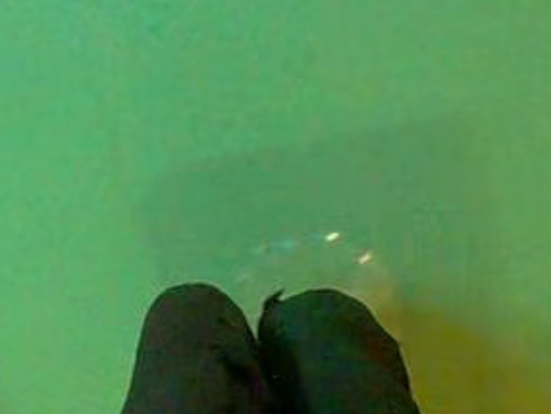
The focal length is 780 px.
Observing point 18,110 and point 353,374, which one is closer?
point 353,374

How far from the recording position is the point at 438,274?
0.381 feet

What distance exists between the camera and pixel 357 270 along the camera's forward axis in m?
0.121

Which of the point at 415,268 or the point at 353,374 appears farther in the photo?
the point at 415,268

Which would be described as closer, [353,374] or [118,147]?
[353,374]

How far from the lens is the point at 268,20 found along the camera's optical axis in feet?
0.375

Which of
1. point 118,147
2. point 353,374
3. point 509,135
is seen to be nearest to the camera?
point 353,374

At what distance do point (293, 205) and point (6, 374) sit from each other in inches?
2.96

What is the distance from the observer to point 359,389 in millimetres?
80

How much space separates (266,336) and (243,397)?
3.0 cm

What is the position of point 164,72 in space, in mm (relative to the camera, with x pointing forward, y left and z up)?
(122, 17, 21)

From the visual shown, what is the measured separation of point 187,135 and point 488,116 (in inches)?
1.76

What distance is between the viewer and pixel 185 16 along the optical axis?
118mm

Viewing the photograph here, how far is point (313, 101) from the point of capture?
0.115m

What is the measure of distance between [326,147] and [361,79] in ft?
0.036

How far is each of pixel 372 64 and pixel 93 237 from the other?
0.188 ft

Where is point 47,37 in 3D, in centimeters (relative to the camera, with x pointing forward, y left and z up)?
(12.8, 3.8, 2.8)

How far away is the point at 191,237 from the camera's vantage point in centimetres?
12.9

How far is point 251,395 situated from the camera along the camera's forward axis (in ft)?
0.243

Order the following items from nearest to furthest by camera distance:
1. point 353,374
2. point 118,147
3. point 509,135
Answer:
point 353,374, point 509,135, point 118,147

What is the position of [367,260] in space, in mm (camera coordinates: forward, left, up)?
(120, -14, -8)

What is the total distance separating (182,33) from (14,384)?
0.269 ft

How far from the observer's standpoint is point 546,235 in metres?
0.110
